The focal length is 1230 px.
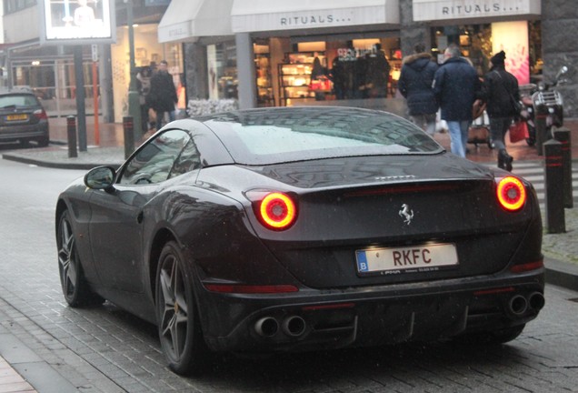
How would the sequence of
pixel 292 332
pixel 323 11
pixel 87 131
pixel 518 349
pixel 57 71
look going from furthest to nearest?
pixel 57 71 > pixel 87 131 > pixel 323 11 > pixel 518 349 > pixel 292 332

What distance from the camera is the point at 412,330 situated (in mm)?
5719

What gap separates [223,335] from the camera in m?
5.66

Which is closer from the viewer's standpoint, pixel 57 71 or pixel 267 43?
pixel 267 43

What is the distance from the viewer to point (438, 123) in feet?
86.4

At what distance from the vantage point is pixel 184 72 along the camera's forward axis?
125 ft

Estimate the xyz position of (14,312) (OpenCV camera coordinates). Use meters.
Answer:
(-1.85, 0.78, 8.28)

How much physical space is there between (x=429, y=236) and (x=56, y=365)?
2.15 m

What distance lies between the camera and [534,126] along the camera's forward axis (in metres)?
21.5

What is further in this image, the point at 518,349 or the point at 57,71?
the point at 57,71

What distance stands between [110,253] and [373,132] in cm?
184

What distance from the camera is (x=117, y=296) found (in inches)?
293

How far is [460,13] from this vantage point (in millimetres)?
27281

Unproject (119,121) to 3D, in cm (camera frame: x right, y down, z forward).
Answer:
(-649, -287, 4712)

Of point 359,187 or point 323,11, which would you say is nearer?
point 359,187

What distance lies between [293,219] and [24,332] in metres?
2.63

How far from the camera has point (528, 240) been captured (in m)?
6.00

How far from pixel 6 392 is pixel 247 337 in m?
1.19

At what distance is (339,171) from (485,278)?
86 cm

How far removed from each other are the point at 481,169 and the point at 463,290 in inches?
29.2

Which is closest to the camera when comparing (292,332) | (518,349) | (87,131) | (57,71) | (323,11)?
(292,332)

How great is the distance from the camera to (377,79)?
2975cm

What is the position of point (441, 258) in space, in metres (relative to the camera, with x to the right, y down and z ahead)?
(0.71, 0.29, 5.76)
